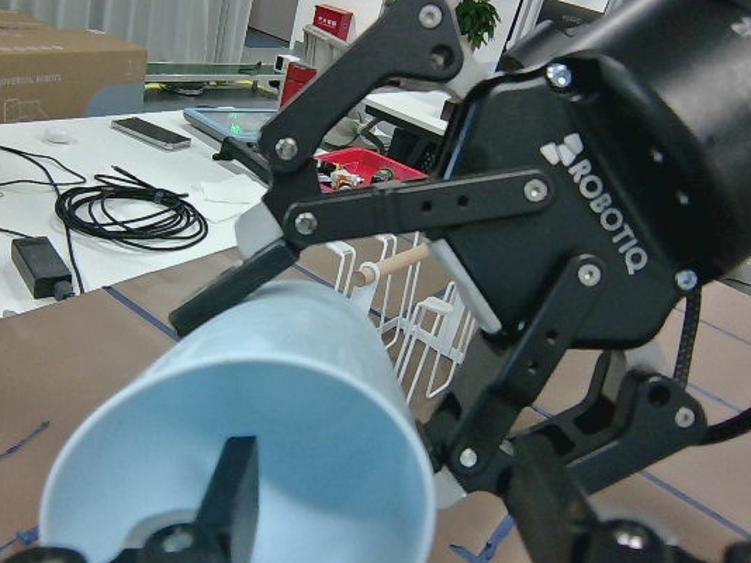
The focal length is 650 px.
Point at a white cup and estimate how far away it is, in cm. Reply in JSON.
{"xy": [349, 504], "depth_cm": 17.5}
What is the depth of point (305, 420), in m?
0.197
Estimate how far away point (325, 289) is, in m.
0.199
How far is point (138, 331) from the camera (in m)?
0.670
